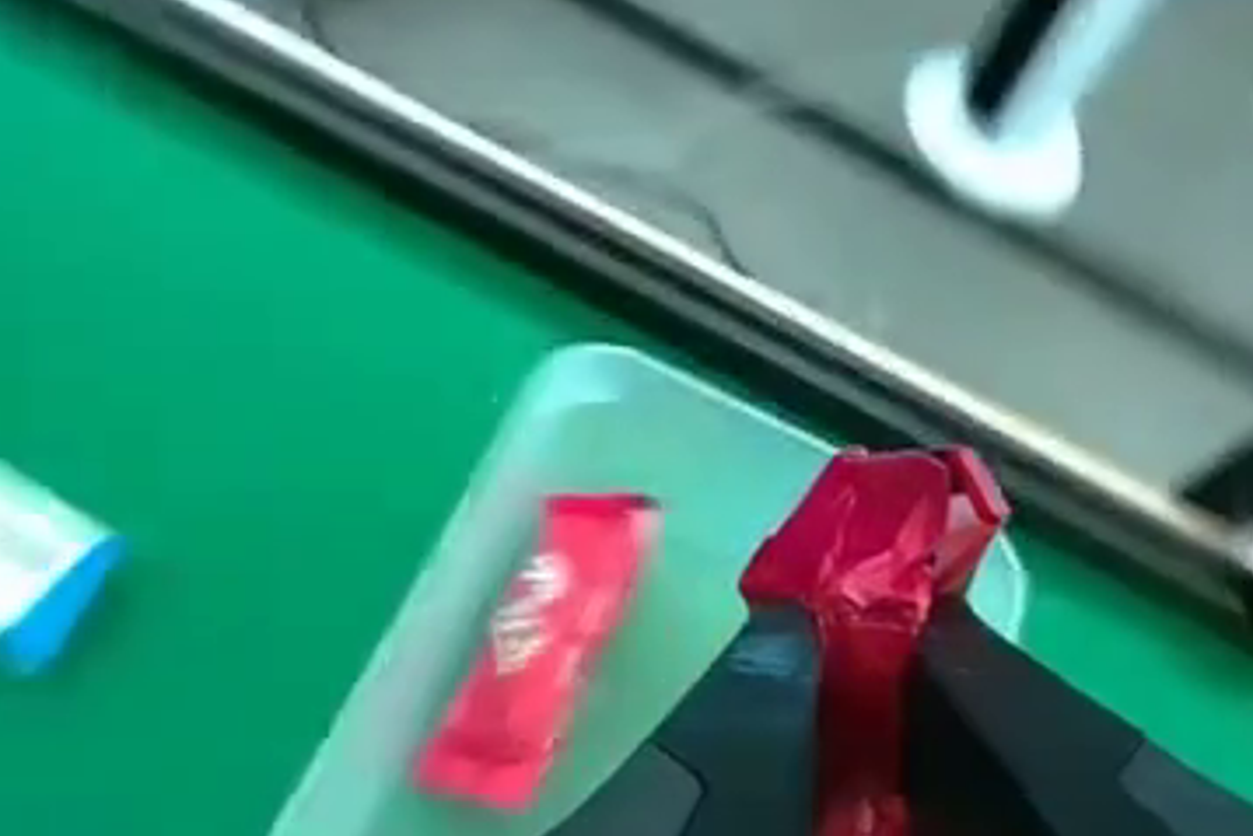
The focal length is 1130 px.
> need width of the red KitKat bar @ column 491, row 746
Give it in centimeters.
Maybe 2.6cm.
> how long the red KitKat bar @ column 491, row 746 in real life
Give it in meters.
Approximately 0.086m.
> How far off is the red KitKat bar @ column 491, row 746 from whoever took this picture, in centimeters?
About 26.6cm from the camera.
